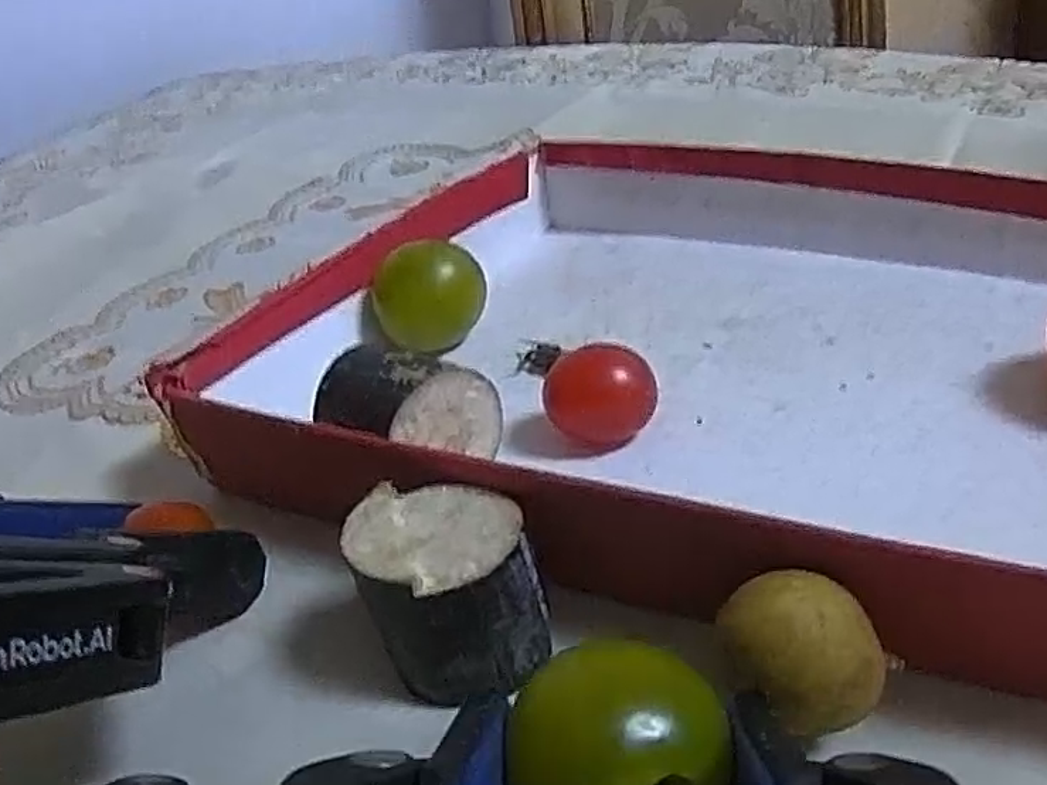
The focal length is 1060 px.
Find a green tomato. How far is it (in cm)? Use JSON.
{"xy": [431, 289], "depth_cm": 30.4}
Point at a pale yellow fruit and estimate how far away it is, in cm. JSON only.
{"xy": [801, 642], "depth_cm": 16.8}
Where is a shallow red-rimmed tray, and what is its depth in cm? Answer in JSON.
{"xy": [840, 328], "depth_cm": 30.7}
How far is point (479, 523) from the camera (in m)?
0.198
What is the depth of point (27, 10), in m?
0.846
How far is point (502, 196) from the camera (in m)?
0.370
